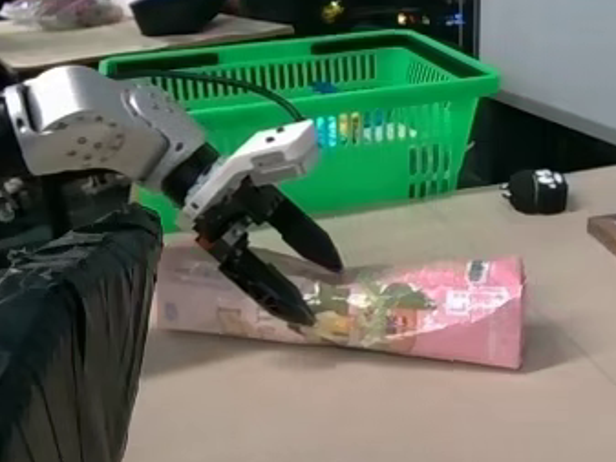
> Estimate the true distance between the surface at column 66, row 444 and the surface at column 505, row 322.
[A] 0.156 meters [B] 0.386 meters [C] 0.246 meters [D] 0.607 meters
B
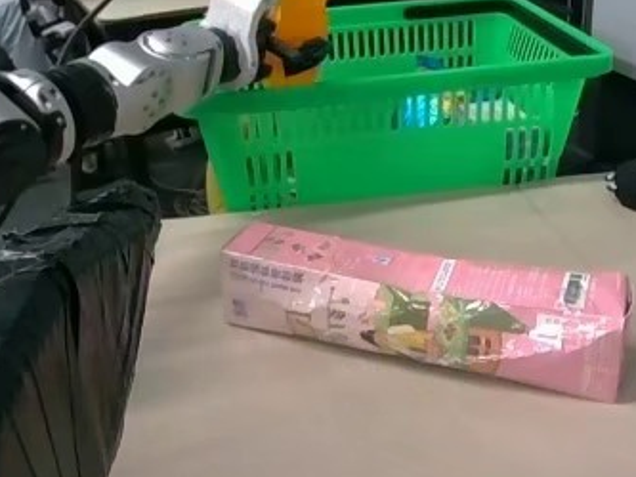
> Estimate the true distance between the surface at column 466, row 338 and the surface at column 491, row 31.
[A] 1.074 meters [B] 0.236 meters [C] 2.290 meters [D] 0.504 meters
D
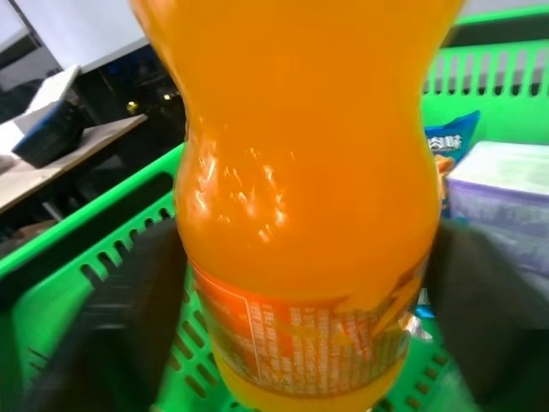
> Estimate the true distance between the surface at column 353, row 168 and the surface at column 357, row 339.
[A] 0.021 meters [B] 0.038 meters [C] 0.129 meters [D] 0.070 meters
B
